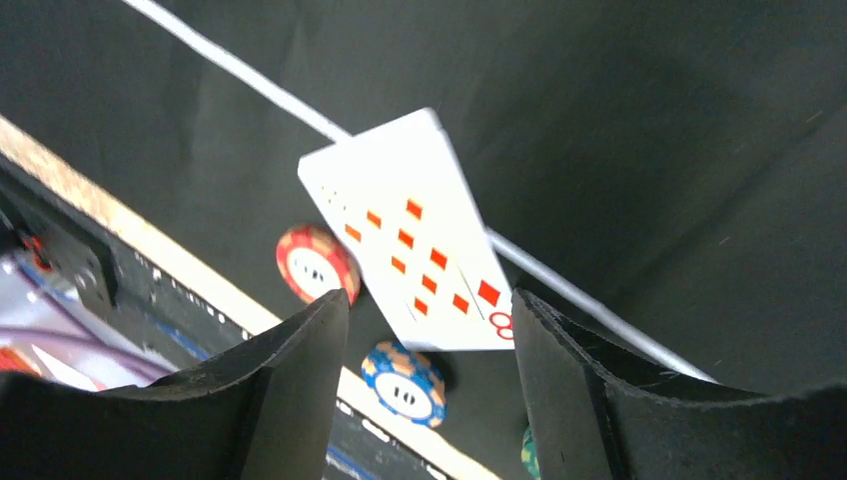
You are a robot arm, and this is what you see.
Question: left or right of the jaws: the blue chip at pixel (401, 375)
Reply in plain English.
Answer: To bring the tool in line with the blue chip at pixel (401, 375), nudge it left.

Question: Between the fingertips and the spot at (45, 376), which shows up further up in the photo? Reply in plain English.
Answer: The fingertips are further up in the photo.

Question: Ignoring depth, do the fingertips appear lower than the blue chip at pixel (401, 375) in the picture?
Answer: No.

